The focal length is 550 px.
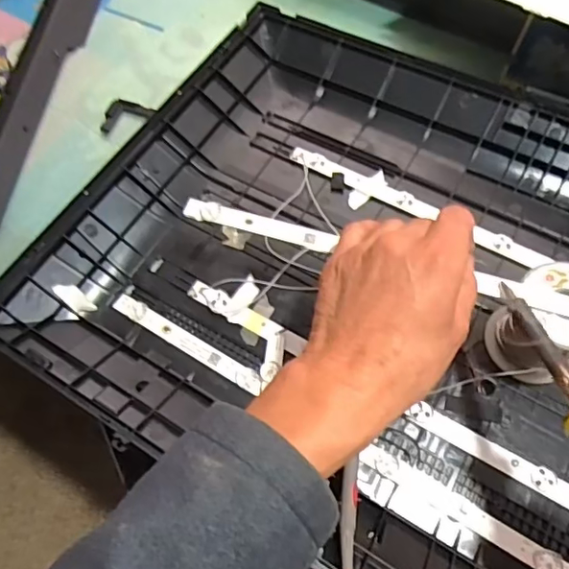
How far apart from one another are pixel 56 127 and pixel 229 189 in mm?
184

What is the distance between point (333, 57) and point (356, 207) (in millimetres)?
166

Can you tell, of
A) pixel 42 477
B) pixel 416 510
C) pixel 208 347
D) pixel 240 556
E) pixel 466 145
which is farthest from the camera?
pixel 42 477

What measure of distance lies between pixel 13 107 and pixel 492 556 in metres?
0.531

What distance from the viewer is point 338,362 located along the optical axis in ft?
0.942

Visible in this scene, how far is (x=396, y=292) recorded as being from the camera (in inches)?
11.44

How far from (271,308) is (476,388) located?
0.527ft

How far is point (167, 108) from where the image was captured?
48.6 cm

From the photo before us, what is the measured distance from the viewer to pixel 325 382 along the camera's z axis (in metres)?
0.283

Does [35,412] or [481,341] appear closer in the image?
[481,341]

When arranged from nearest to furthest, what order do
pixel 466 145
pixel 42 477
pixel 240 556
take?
pixel 240 556 → pixel 466 145 → pixel 42 477

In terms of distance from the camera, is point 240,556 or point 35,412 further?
point 35,412

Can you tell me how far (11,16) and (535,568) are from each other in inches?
27.41

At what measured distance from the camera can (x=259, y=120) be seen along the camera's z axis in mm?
523

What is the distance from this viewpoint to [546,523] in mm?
372

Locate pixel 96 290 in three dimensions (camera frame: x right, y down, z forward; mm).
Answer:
(-151, 5, 429)

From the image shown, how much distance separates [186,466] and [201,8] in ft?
1.733

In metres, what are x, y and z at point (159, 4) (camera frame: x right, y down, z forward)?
(-0.142, -0.318, 0.605)

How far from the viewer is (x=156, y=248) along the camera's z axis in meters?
0.460

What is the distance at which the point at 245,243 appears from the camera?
0.460 meters

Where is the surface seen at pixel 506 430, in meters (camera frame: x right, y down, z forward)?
(0.154, 0.101, 0.398)

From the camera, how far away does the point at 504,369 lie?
1.347 ft

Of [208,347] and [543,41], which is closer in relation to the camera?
[208,347]
